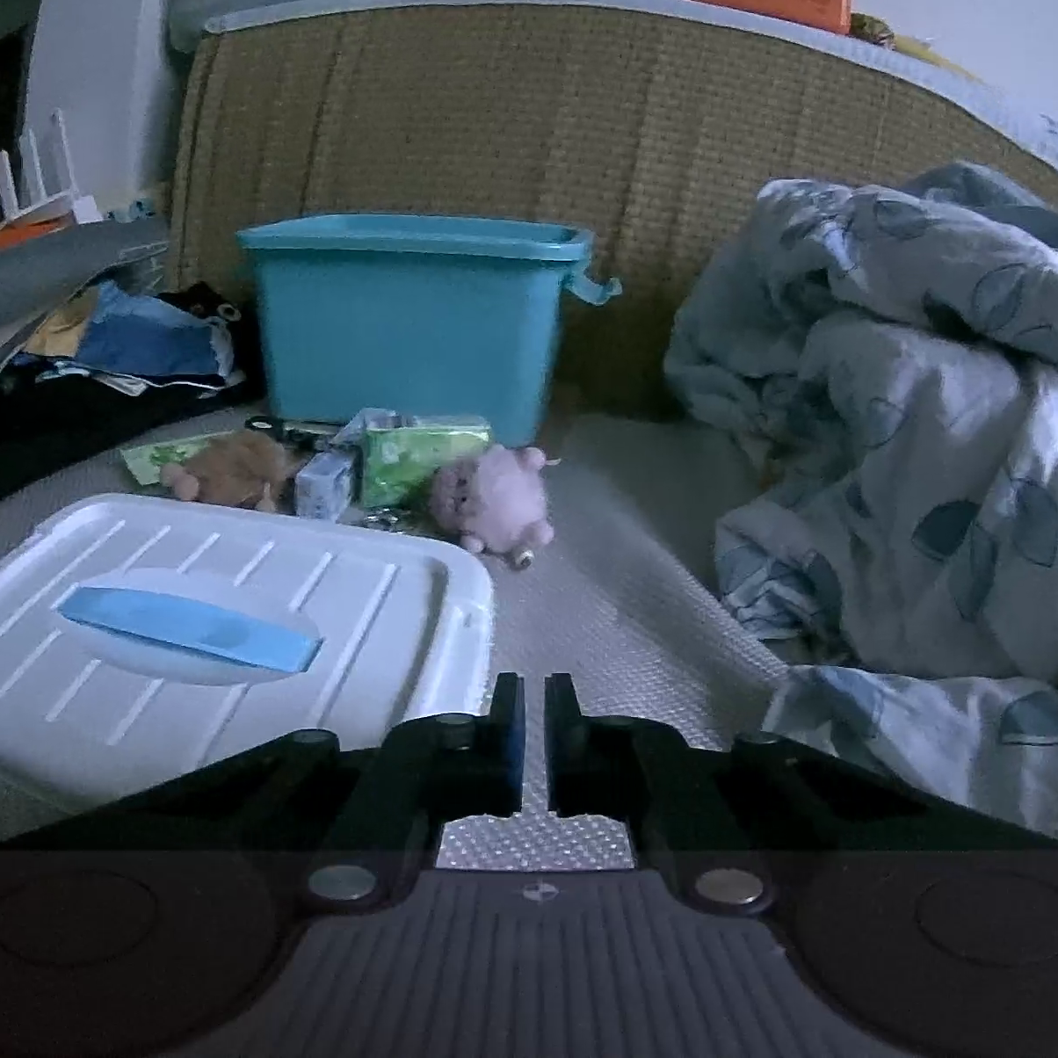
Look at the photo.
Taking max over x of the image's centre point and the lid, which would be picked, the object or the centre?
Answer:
the centre
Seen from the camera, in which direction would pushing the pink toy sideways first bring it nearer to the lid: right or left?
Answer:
left
